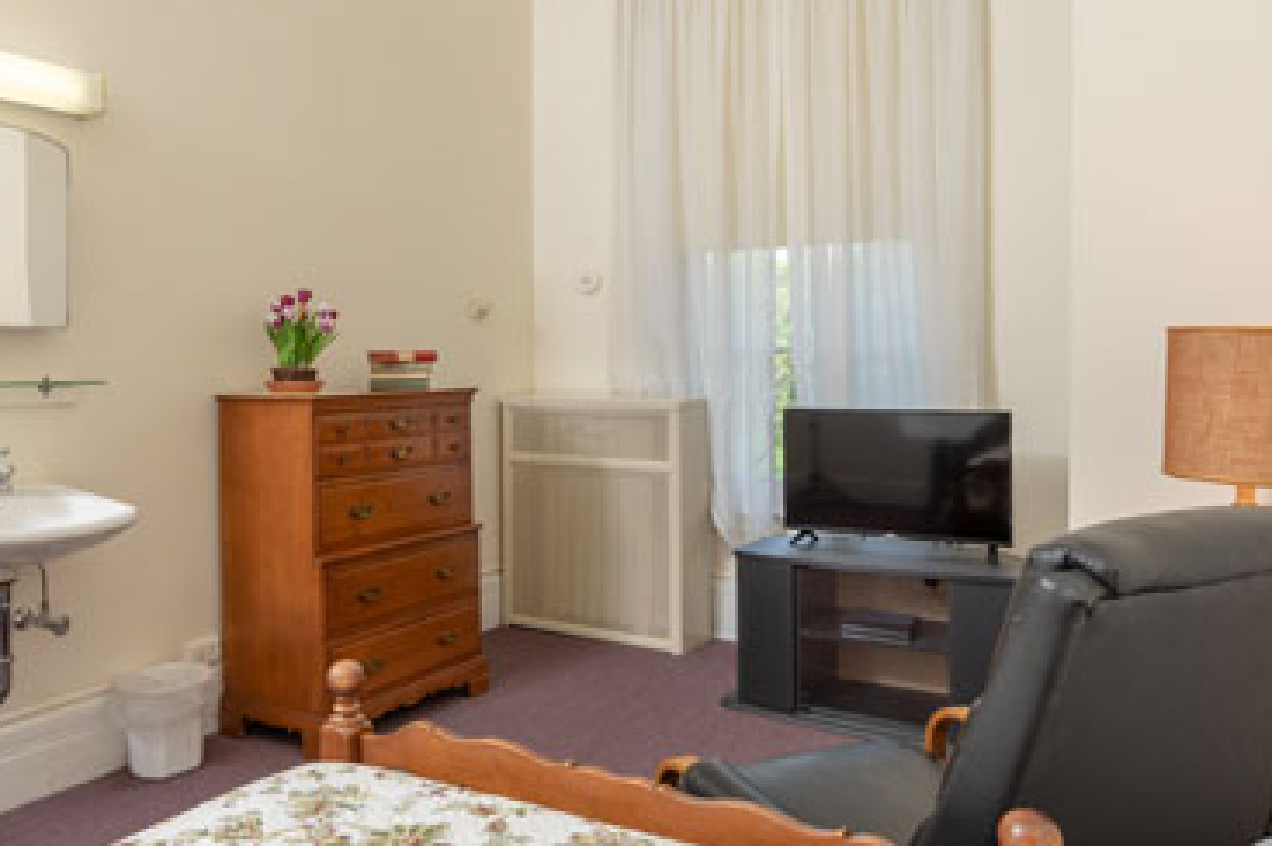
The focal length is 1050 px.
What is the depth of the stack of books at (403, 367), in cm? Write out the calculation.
Opposite edges: (369, 364), (437, 363)
True span ≈ 26.0 cm
Span in the image = √((437 − 369)² + (364 − 363)²) = 68 px
Distance = focal length × true span ÷ span in the image = 1050 × 26.0 ÷ 68 = 401.5 cm
